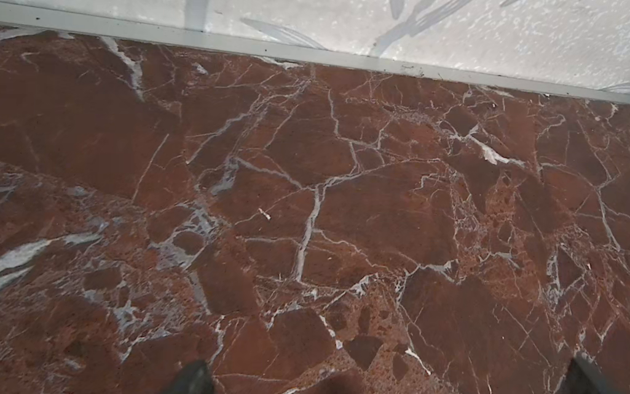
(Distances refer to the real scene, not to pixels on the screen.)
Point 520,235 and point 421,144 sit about 14.4 cm from each other.
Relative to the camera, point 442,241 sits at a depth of 40.0 cm.
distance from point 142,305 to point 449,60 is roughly 43.7 cm
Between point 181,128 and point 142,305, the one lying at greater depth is point 181,128.
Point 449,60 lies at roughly 52.6 cm from the camera.
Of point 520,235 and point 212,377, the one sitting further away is point 520,235.
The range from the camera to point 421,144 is 44.0 cm.
